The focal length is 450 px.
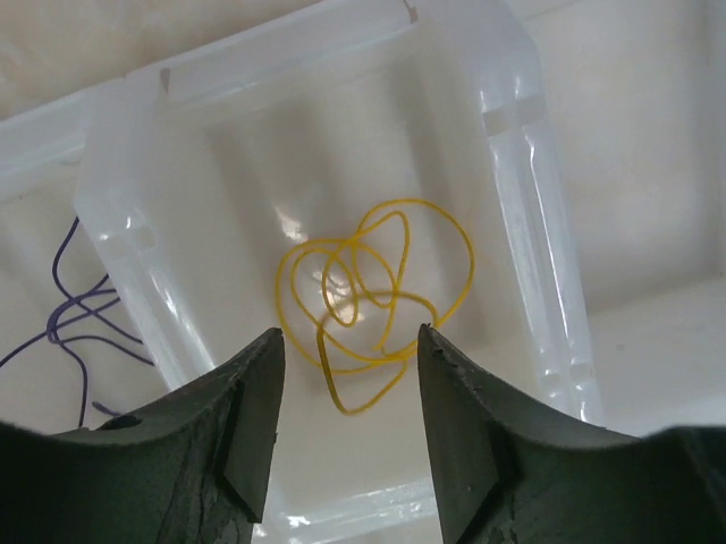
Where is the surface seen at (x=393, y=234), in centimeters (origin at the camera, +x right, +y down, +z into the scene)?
(1.4, -2.0, 21.4)

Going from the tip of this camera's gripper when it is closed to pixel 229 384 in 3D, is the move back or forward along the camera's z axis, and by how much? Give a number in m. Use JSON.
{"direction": "back", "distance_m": 0.056}

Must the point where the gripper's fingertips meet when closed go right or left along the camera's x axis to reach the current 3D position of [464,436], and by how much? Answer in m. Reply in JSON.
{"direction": "right", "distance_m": 0.023}

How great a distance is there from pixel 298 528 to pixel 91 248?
161 millimetres

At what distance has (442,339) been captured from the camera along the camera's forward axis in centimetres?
13.0

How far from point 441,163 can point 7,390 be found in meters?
0.261

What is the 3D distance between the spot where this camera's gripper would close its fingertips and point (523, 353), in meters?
0.066

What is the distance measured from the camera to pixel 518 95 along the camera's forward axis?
0.125m

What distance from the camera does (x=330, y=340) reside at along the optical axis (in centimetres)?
23.0

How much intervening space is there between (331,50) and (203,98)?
47 mm

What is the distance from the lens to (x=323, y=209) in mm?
210

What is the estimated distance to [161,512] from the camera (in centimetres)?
5.7

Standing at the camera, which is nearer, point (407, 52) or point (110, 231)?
point (110, 231)

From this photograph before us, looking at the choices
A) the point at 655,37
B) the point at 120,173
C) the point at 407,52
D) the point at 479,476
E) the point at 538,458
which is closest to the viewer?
the point at 538,458

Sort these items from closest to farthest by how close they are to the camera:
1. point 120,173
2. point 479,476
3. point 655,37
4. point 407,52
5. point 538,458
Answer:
point 538,458 < point 479,476 < point 120,173 < point 407,52 < point 655,37

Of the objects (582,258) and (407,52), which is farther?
(582,258)

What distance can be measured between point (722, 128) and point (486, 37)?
140 mm

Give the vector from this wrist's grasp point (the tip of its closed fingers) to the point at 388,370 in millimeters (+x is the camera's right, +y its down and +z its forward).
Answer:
(17, 30, 86)

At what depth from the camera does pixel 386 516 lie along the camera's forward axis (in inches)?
6.72

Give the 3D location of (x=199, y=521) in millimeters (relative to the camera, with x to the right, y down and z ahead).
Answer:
(-25, 37, 66)

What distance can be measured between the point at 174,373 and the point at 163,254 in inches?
1.60

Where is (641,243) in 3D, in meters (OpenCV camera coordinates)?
(0.138, -0.016, 0.218)

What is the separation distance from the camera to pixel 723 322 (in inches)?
7.49

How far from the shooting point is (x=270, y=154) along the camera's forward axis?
20.2 cm

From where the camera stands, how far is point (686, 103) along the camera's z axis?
7.74 inches

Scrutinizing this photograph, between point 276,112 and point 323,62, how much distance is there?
47 millimetres
